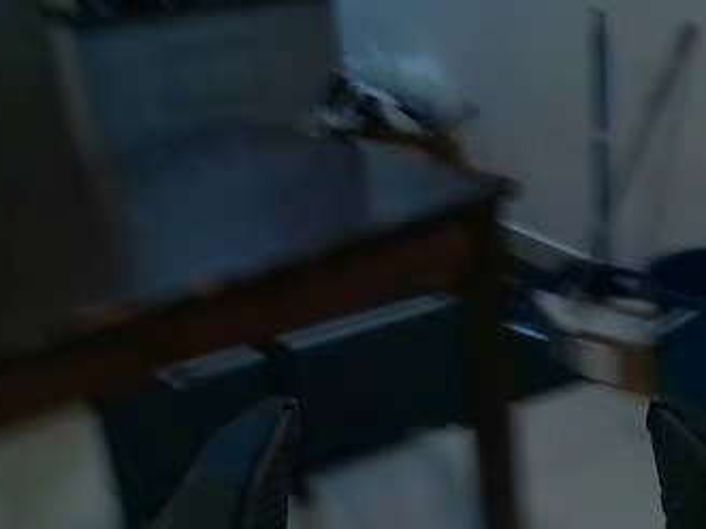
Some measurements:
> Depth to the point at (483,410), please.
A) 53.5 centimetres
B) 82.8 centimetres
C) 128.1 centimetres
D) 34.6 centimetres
B)
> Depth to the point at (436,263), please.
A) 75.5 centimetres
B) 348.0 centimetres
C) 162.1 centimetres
A)
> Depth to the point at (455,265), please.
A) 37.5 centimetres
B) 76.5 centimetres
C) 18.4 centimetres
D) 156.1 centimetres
B)
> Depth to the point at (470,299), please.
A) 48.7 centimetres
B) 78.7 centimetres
B)
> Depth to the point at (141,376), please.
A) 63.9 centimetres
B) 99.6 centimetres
A)
